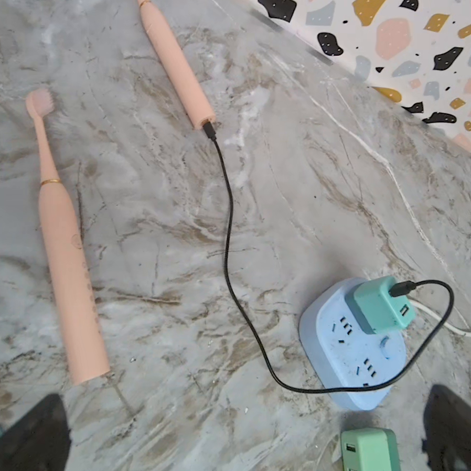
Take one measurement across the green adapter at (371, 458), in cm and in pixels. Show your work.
Actual span ~ 5.0 cm
Edges: (342, 462), (398, 456)
Span in the image = sqrt((398 - 342)**2 + (462 - 456)**2) = 56 px
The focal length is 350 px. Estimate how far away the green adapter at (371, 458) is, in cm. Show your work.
Distance from the camera = focal length * actual span / span in the image = 350 * 5.0 / 56 = 31.2 cm
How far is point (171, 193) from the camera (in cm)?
32.5
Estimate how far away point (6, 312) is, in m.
0.237
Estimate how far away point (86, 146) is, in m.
0.301
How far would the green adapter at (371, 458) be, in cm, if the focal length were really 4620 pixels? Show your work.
Distance from the camera = focal length * actual span / span in the image = 4620 * 5.0 / 56 = 412.5 cm
